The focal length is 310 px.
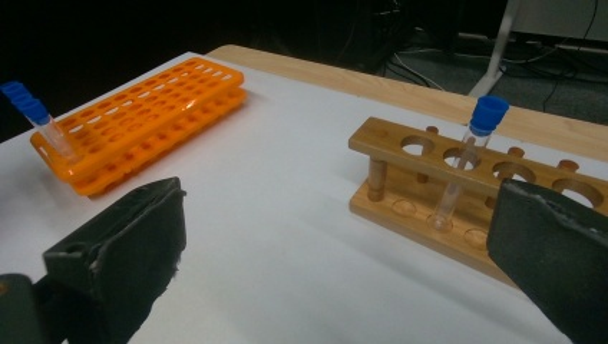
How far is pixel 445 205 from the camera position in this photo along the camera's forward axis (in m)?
0.232

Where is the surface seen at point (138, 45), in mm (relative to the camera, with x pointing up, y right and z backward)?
(451, -587, -1102)

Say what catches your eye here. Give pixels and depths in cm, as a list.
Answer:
- wooden rack (400, 154): 21.3 cm
- orange rack (144, 119): 36.5 cm

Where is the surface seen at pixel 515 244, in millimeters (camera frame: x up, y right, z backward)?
(-18, 52, -76)

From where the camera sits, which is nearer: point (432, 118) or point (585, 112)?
point (432, 118)

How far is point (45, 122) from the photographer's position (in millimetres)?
285

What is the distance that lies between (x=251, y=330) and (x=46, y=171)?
1.173 ft

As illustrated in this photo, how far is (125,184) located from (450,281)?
1.135ft

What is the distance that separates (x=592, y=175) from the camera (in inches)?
11.21

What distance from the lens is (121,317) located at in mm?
61

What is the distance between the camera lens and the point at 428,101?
0.439m

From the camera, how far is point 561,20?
1.278 meters

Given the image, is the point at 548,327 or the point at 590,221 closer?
the point at 590,221

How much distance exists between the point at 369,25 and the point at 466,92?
59.0cm

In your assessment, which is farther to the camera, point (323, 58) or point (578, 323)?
point (323, 58)

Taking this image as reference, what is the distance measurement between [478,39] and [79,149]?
217.8 cm

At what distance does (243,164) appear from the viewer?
0.357 metres

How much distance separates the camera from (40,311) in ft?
0.161
